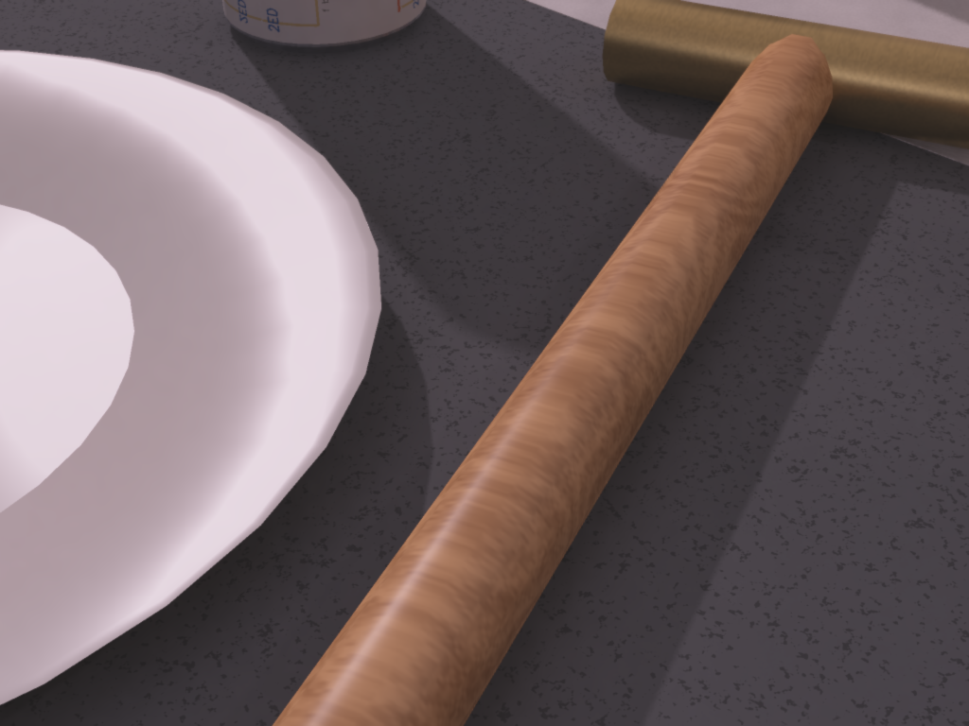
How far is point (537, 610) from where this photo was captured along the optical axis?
10.43 inches

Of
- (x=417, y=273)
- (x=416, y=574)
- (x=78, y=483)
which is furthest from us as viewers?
(x=417, y=273)

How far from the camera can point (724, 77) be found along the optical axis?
408 millimetres

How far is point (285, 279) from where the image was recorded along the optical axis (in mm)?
328

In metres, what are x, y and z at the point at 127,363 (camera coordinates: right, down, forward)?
(-0.079, 0.000, 0.320)

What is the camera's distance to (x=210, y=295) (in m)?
0.331

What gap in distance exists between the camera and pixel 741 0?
1.585ft

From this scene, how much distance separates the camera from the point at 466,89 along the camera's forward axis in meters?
0.434

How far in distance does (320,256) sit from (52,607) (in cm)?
11.3

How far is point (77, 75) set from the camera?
0.405 metres

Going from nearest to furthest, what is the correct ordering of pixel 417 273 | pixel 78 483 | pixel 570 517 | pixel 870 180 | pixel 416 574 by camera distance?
1. pixel 416 574
2. pixel 570 517
3. pixel 78 483
4. pixel 417 273
5. pixel 870 180

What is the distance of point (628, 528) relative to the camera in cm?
28.2

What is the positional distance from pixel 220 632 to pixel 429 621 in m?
0.051

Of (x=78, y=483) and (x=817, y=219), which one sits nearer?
(x=78, y=483)

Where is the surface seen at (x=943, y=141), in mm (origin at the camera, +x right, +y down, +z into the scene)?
(125, -60, 395)

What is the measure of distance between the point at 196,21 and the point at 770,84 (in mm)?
200

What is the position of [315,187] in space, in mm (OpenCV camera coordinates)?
(-41, -43, 353)

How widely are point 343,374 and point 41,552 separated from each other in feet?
0.221

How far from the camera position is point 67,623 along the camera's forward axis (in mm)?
241

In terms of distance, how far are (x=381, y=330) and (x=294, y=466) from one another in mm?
73

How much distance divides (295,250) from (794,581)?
0.138 m

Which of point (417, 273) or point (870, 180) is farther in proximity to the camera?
point (870, 180)
